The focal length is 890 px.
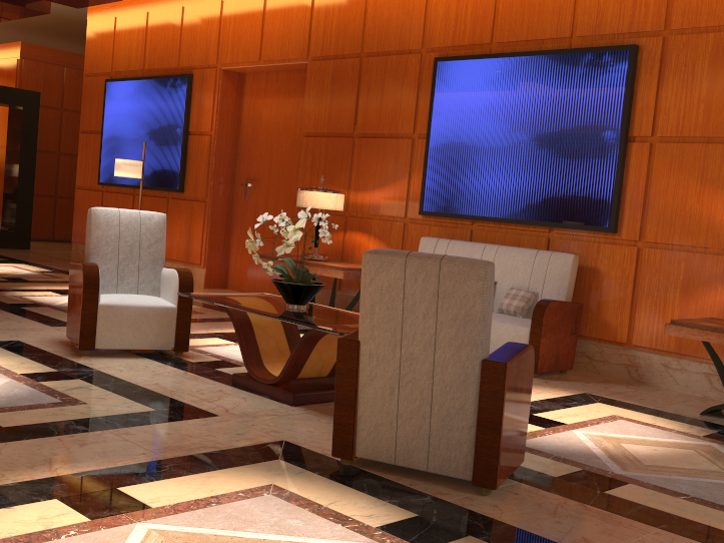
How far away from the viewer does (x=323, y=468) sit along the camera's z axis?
12.4 feet

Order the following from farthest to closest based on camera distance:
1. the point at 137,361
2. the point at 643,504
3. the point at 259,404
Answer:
1. the point at 137,361
2. the point at 259,404
3. the point at 643,504

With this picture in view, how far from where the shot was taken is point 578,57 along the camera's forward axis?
717 centimetres

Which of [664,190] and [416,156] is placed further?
[416,156]

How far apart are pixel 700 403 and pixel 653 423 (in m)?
1.03

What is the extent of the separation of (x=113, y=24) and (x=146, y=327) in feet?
24.9

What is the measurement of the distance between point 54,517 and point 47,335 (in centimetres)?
373

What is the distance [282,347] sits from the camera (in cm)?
549

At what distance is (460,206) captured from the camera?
26.1 feet

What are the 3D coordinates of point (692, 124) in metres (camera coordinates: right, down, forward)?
(2.44, -1.08, 6.57)

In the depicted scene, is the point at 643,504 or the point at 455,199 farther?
the point at 455,199

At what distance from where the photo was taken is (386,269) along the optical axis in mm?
3624

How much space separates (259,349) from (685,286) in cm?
327

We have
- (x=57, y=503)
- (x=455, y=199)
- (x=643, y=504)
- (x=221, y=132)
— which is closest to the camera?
(x=57, y=503)

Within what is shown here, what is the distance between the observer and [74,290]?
19.6 feet

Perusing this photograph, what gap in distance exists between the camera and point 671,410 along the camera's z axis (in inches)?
231

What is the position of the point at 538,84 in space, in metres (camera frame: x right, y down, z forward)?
(1.47, -1.56, 7.43)

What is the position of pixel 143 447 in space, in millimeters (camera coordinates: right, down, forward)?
(-949, 764, 3847)

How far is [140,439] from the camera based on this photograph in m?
3.97

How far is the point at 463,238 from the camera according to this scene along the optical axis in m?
8.00

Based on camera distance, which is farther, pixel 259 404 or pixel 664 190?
pixel 664 190

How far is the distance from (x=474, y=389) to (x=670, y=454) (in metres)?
1.67

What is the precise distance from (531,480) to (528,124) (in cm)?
422
